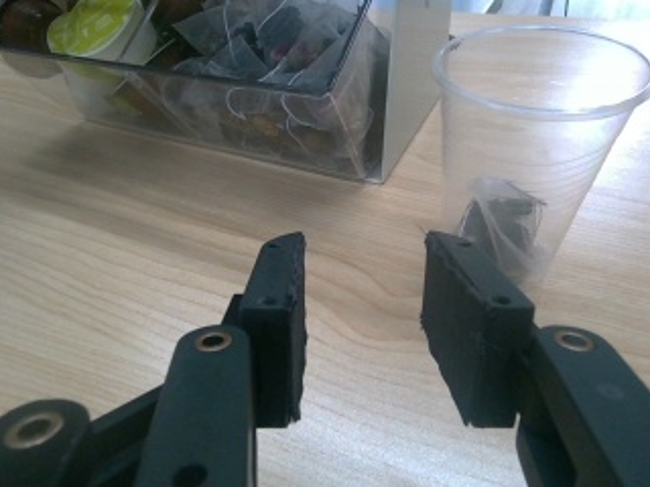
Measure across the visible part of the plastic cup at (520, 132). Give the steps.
Physical size ≈ 6.2 cm
Edges: (439, 83), (593, 176)
Size in pixels = √((593 - 439)² + (176 - 83)²) = 180 px
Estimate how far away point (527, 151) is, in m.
0.14
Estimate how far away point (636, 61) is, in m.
0.14
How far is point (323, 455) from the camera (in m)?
0.15
